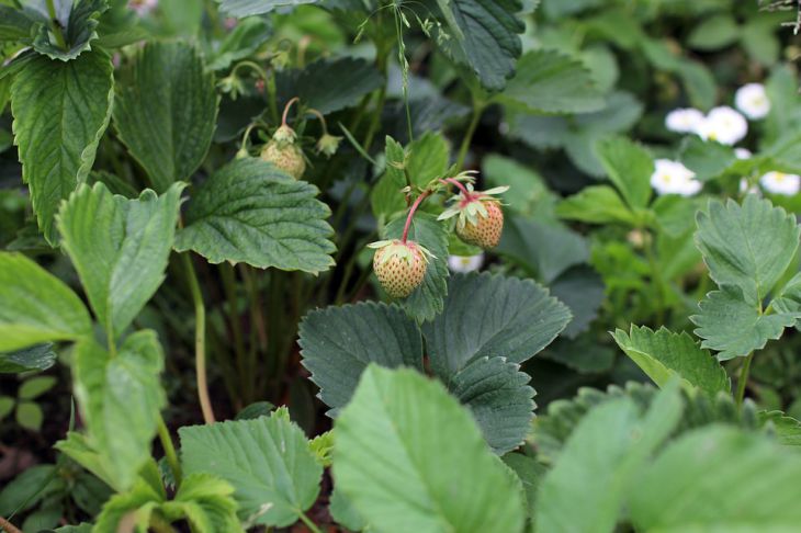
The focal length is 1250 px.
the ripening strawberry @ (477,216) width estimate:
0.020 m.
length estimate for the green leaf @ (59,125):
0.062 m.
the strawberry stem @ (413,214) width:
0.002 m.
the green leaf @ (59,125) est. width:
0.031 m.
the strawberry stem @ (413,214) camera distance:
0.421 m.
